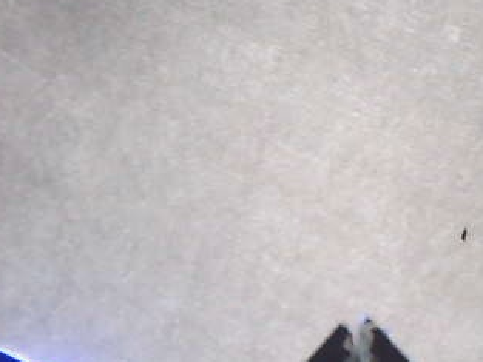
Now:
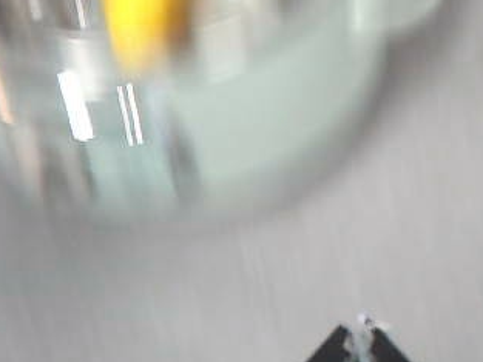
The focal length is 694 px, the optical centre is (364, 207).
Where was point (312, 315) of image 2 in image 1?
[408, 73]
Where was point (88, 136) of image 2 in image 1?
out of view
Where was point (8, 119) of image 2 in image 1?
out of view
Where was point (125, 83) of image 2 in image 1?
out of view
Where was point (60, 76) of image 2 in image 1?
out of view
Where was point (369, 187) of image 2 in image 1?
out of view
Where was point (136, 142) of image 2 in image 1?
out of view
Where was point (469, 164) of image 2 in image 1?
out of view
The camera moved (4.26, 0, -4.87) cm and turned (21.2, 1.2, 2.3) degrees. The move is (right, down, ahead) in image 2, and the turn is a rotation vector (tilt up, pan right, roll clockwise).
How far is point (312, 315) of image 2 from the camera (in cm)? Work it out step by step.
In image 1: (408, 73)
Lens distortion: small
Corrected for the turn = (408, 73) rotated by (-21.2, -1.2, -2.3) degrees = (393, 331)
Parallax in x = 393 - 312 = 81 px
Pixels from centre = 393 - 364 = 29 px
Depth = (focal length * move right - pixels from centre * move ahead) / parallax = (694 * 4.26 - 29 * (-4.87)) / 81 = (2956.44 - (-141.23)) / 81 = 3097.67 / 81 = 38.2 cm
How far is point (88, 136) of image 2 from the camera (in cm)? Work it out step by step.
In image 1: out of view, so can't triangulate
Estimated depth: about 31.0 cm
